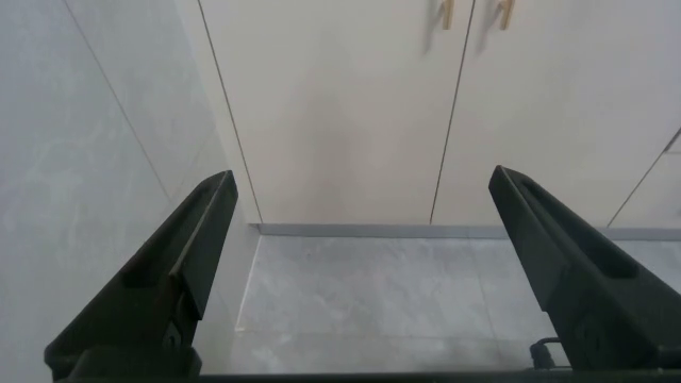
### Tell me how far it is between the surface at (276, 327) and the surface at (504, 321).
498 mm.

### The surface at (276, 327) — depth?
752 mm.

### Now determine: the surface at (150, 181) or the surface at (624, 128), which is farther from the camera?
The surface at (624, 128).

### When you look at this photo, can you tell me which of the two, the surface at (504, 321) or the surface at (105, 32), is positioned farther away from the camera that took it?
The surface at (504, 321).

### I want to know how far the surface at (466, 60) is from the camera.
541 mm.

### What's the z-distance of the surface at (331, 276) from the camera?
838 mm.

